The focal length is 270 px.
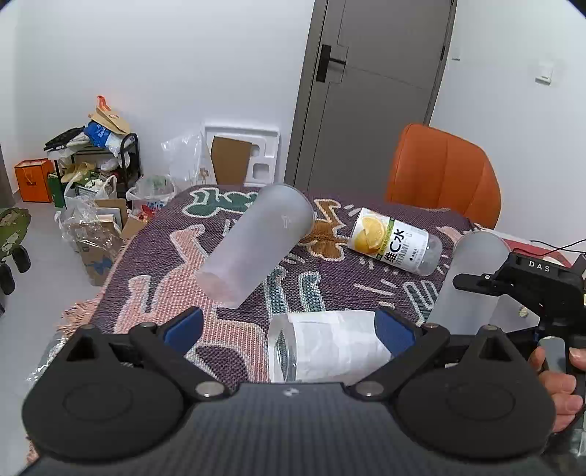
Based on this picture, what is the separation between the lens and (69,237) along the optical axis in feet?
2.784

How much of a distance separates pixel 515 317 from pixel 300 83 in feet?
4.777

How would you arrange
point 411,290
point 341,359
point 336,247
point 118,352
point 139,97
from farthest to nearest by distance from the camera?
point 139,97 > point 336,247 > point 411,290 > point 341,359 > point 118,352

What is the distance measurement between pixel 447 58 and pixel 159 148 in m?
1.855

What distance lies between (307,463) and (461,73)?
1704 millimetres

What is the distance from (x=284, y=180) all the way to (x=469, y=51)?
54.57 inches

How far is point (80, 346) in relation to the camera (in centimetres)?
6.9

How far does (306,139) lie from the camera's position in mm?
1504

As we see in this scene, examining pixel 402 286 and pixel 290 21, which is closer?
pixel 402 286

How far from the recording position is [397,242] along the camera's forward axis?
32.3cm

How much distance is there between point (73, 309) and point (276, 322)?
23.6 centimetres

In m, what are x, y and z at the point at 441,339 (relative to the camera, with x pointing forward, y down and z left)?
(0.080, 0.033, -0.053)

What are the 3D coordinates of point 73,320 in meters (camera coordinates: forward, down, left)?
(0.216, 0.082, 0.233)

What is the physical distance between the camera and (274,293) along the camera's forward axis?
0.941 feet

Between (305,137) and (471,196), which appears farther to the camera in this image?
(305,137)

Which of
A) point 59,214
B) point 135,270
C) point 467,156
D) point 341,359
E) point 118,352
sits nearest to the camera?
point 118,352

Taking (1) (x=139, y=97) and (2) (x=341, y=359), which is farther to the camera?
(1) (x=139, y=97)

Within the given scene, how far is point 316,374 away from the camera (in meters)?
0.171

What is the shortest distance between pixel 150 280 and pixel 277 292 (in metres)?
0.142

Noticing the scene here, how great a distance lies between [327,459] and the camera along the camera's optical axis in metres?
0.038

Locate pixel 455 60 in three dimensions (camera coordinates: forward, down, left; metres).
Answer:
(1.088, -1.062, -0.951)

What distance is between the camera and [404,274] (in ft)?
1.130

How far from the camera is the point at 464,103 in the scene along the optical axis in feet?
3.570
